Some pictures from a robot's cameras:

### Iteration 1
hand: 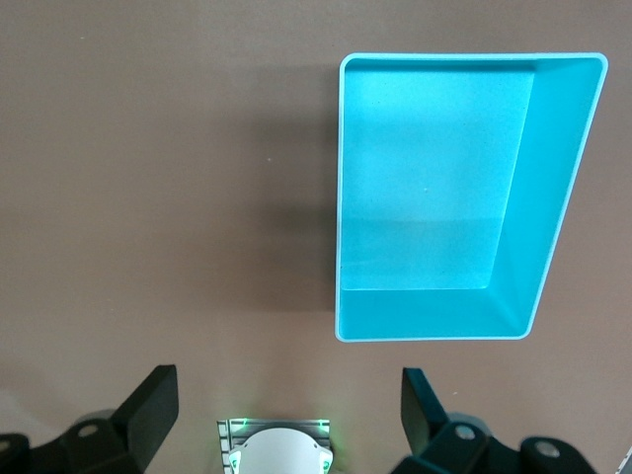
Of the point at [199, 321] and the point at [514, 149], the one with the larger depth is the point at [199, 321].
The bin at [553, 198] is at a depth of 40.9 cm.
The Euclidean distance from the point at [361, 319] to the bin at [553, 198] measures 26.3 cm.
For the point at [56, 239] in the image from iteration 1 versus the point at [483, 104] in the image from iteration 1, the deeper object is the point at [56, 239] in the image from iteration 1.

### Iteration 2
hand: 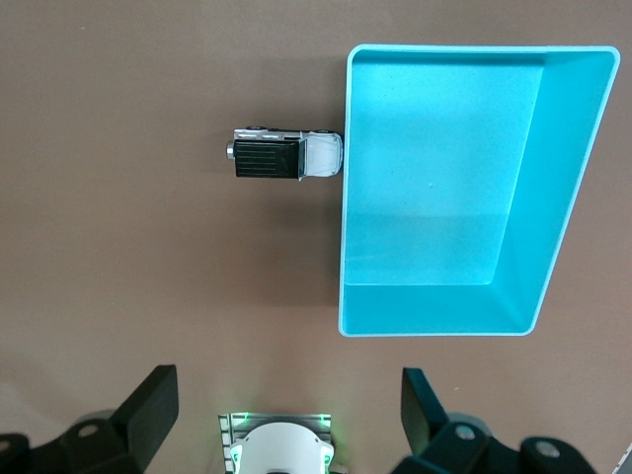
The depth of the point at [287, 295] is 55.8 cm.
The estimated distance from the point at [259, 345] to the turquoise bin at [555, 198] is 45.0 cm.

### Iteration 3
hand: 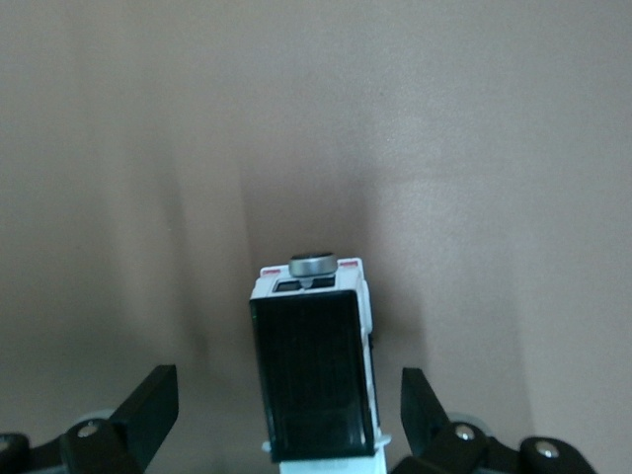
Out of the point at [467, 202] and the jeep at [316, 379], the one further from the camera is the point at [467, 202].

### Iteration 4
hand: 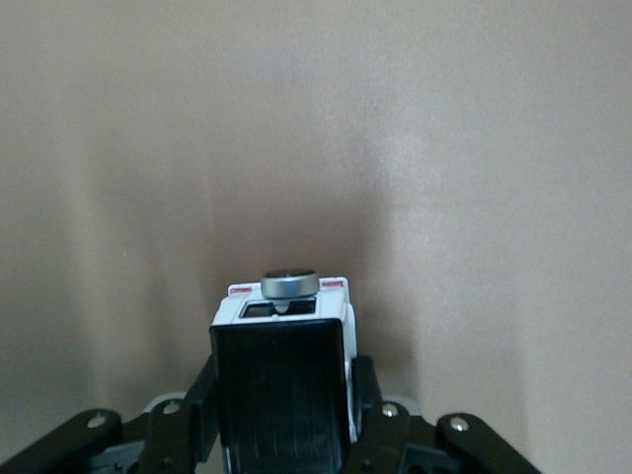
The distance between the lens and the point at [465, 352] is 17.1 cm.
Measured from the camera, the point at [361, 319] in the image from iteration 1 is 50.0 cm away.
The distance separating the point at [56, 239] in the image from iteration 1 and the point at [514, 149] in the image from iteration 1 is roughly 61.0 cm.
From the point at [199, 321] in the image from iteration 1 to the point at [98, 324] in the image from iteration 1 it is 15.3 cm.
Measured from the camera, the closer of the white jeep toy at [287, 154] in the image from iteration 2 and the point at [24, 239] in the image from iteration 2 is the white jeep toy at [287, 154] in the image from iteration 2.
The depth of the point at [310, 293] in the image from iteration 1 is 55.6 cm.
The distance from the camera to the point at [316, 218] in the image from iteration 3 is 19.4 cm.
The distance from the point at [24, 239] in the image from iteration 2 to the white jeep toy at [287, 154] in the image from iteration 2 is 38.9 cm.
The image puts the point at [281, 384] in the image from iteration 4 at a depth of 12.2 cm.
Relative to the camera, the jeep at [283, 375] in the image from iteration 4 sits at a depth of 12.2 cm.
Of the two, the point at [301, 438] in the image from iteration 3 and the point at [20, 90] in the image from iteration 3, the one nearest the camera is the point at [301, 438] in the image from iteration 3.
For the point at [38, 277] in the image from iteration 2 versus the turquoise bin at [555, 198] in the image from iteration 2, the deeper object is the point at [38, 277] in the image from iteration 2.
